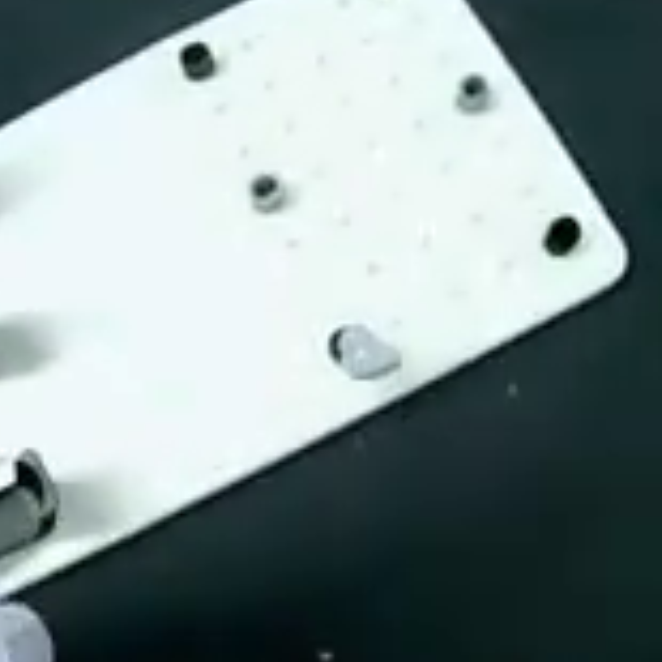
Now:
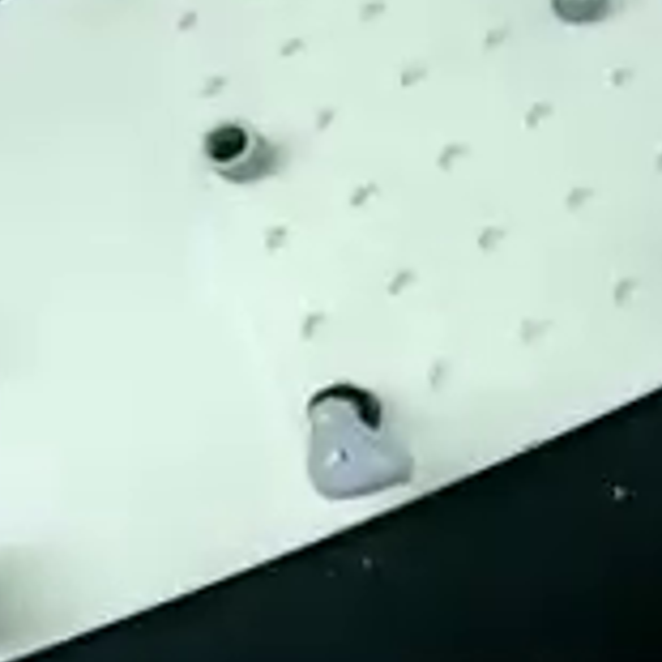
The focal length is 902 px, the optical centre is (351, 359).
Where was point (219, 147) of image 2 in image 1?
[258, 189]
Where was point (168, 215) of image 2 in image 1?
[220, 232]
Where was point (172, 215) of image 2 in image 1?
[223, 232]
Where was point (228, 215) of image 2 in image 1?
[260, 232]
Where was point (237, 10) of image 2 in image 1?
[255, 102]
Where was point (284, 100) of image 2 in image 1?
[292, 160]
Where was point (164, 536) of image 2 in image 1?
[229, 437]
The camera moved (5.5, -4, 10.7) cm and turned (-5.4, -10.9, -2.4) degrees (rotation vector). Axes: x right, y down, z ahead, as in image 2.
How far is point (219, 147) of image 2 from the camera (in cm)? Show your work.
Same point in image 1: (258, 189)
Lens distortion: small
With the camera's turn undone = (258, 189) rotated by (5.4, 10.9, 2.4) degrees = (439, 99)
Shift in x = 439 − 219 = 220 px
Pixels from centre = 439 − 351 = 88 px
Depth = (focal length × move right − pixels from centre × move ahead) / shift = (902 × 5.5 − 88 × 10.7) / 220 = (4961 − 941.6) / 220 = 4019.4 / 220 = 18.3 cm
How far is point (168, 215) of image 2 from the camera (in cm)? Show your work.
Same point in image 1: (220, 232)
Lens distortion: small
With the camera's turn undone = (220, 232) rotated by (5.4, 10.9, 2.4) degrees = (399, 143)
Shift in x = 399 − 168 = 231 px
Pixels from centre = 399 − 351 = 48 px
Depth = (focal length × move right − pixels from centre × move ahead) / shift = (902 × 5.5 − 48 × 10.7) / 231 = (4961 − 513.6) / 231 = 4447.4 / 231 = 19.3 cm
